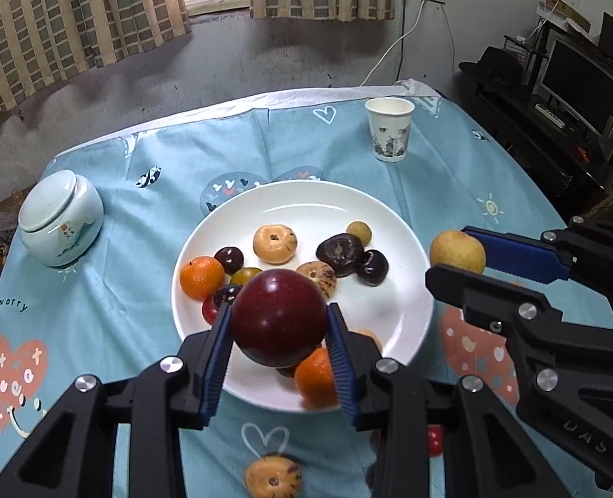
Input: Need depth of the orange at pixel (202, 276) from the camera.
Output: Roughly 25.3 cm.
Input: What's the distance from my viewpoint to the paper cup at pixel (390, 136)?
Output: 37.9 cm from the camera.
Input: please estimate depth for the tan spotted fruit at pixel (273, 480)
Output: Looks like 17.3 cm.
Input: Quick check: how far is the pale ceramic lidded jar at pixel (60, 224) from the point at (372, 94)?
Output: Just about 58.1 cm.
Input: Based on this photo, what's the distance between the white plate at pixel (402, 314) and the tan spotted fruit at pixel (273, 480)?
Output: That's roughly 19.1 cm.
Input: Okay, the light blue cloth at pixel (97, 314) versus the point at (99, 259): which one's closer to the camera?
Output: Going with the light blue cloth at pixel (97, 314).
